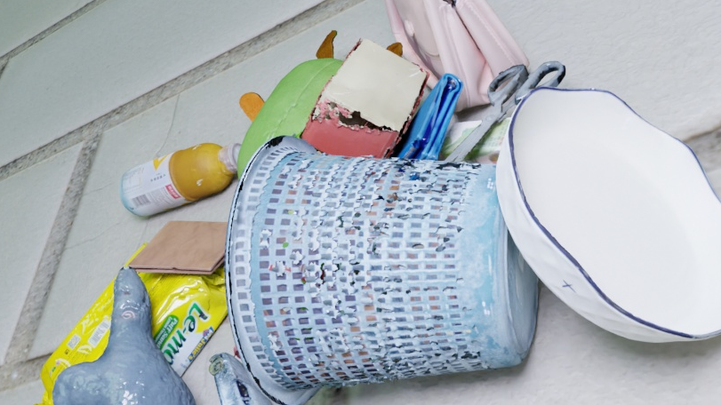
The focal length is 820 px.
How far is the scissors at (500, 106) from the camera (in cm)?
73.2
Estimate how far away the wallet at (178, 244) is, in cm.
89.2
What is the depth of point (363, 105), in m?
0.747
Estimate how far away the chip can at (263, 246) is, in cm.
79.2
